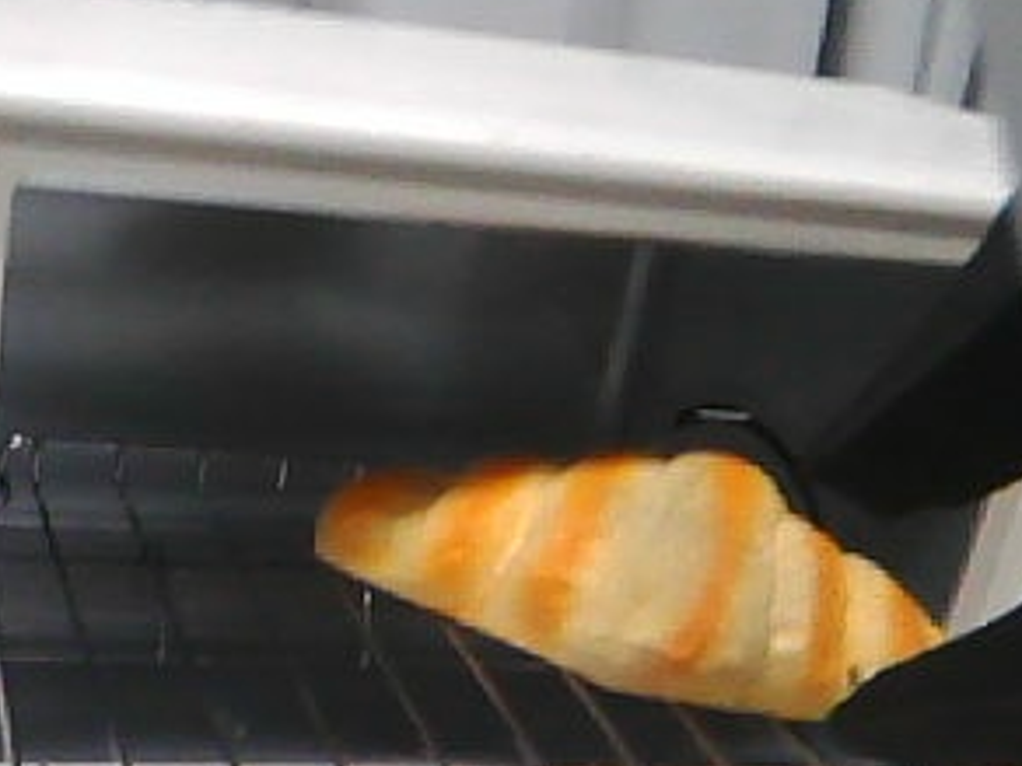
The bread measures 5.6 centimetres across.
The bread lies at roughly 39.7 centimetres from the camera.
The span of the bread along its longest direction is 14.7 centimetres.
